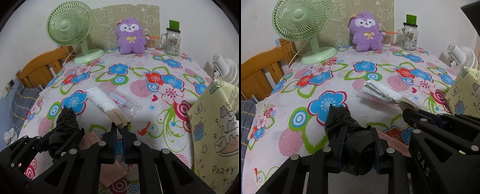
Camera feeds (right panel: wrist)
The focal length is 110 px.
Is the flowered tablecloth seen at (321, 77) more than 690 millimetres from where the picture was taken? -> No
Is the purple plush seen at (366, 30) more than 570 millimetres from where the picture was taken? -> No
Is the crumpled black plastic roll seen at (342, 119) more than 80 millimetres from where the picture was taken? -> Yes
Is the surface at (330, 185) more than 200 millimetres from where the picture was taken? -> No
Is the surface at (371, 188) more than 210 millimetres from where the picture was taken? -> No
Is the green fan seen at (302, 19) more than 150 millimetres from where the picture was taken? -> Yes
